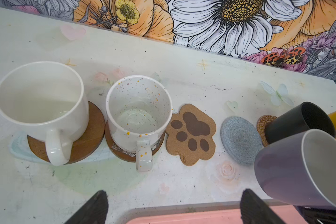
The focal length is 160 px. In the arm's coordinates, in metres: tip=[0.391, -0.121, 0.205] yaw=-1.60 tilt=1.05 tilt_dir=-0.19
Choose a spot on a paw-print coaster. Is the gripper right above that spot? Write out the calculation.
Paw-print coaster: at (189, 133)
Spot straight below the gripper: (140, 212)
Error right in the image ~ 0.086 m
Error up in the image ~ 0.131 m
Image right, in the arm's axes = (cos(yaw), sin(yaw)) = (cos(-1.60), sin(-1.60)) = (-0.029, -1.000)
Image up, in the arm's axes = (-sin(yaw), cos(yaw)) = (1.000, -0.029)
Move = error right * image right + error up * image up = 0.086 * (-0.029, -1.000) + 0.131 * (1.000, -0.029) = (0.129, -0.090) m
Target = tip + move = (0.391, -0.121) + (0.129, -0.090) = (0.520, -0.211) m
Length of the move = sqrt(0.129**2 + (-0.090)**2) = 0.157 m
Lined up (within 0.02 m)? 0.157 >= 0.02, so no
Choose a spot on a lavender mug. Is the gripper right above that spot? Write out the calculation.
Lavender mug: at (305, 168)
Spot straight below the gripper: (140, 212)
Error right in the image ~ 0.162 m
Error up in the image ~ 0.034 m
Image right, in the arm's axes = (cos(yaw), sin(yaw)) = (cos(-1.60), sin(-1.60)) = (-0.029, -1.000)
Image up, in the arm's axes = (-sin(yaw), cos(yaw)) = (1.000, -0.029)
Move = error right * image right + error up * image up = 0.162 * (-0.029, -1.000) + 0.034 * (1.000, -0.029) = (0.029, -0.163) m
Target = tip + move = (0.391, -0.121) + (0.029, -0.163) = (0.420, -0.284) m
Length of the move = sqrt(0.029**2 + (-0.163)**2) = 0.166 m
Lined up (within 0.02 m)? 0.166 >= 0.02, so no
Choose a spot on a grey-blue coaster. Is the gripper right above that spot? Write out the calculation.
Grey-blue coaster: at (240, 141)
Spot straight below the gripper: (140, 212)
Error right in the image ~ 0.207 m
Error up in the image ~ 0.126 m
Image right, in the arm's axes = (cos(yaw), sin(yaw)) = (cos(-1.60), sin(-1.60)) = (-0.029, -1.000)
Image up, in the arm's axes = (-sin(yaw), cos(yaw)) = (1.000, -0.029)
Move = error right * image right + error up * image up = 0.207 * (-0.029, -1.000) + 0.126 * (1.000, -0.029) = (0.120, -0.211) m
Target = tip + move = (0.391, -0.121) + (0.120, -0.211) = (0.511, -0.332) m
Length of the move = sqrt(0.120**2 + (-0.211)**2) = 0.243 m
Lined up (within 0.02 m)? 0.243 >= 0.02, so no
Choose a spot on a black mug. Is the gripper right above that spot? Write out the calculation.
Black mug: at (298, 122)
Spot straight below the gripper: (140, 212)
Error right in the image ~ 0.281 m
Error up in the image ~ 0.138 m
Image right, in the arm's axes = (cos(yaw), sin(yaw)) = (cos(-1.60), sin(-1.60)) = (-0.029, -1.000)
Image up, in the arm's axes = (-sin(yaw), cos(yaw)) = (1.000, -0.029)
Move = error right * image right + error up * image up = 0.281 * (-0.029, -1.000) + 0.138 * (1.000, -0.029) = (0.130, -0.285) m
Target = tip + move = (0.391, -0.121) + (0.130, -0.285) = (0.521, -0.406) m
Length of the move = sqrt(0.130**2 + (-0.285)**2) = 0.313 m
Lined up (within 0.02 m)? 0.313 >= 0.02, so no
